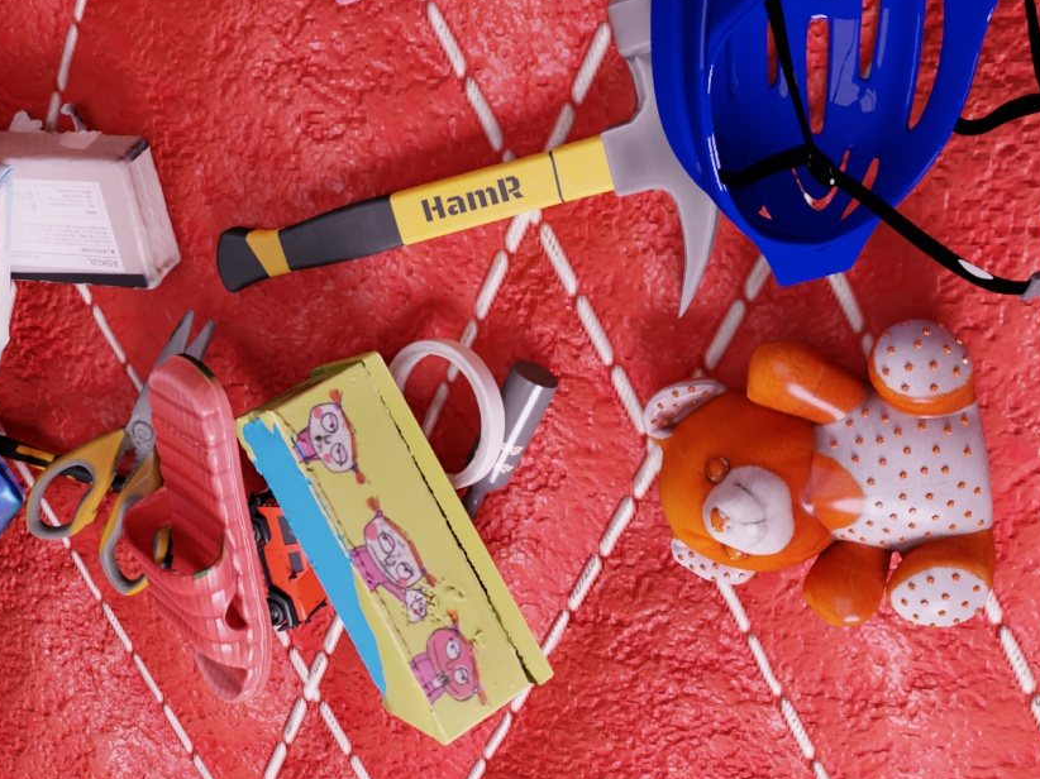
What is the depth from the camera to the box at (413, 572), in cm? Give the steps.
Opposite edges: (304, 382), (490, 717)
Real size across the line of sight: about 23.2 cm
Size in pixels = sqrt((490 - 304)^2 + (717 - 382)^2) = 383 px
Focal length: about 1160 px
Distance from the camera = focal length * real size / size in pixels = 1160 * 23.2 / 383 = 70.3 cm
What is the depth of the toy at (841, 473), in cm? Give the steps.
Opposite edges: (659, 473), (990, 473)
Real size across the line of sight: about 17.6 cm
Size in pixels = 990 - 659 = 331 px
Distance from the camera = focal length * real size / size in pixels = 1160 * 17.6 / 331 = 61.7 cm
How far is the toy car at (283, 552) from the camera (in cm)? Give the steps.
Opposite edges: (266, 490), (293, 628)
Real size across the line of sight: about 9.4 cm
Size in pixels = sqrt((293 - 266)^2 + (628 - 490)^2) = 141 px
Distance from the camera = focal length * real size / size in pixels = 1160 * 9.4 / 141 = 77.3 cm
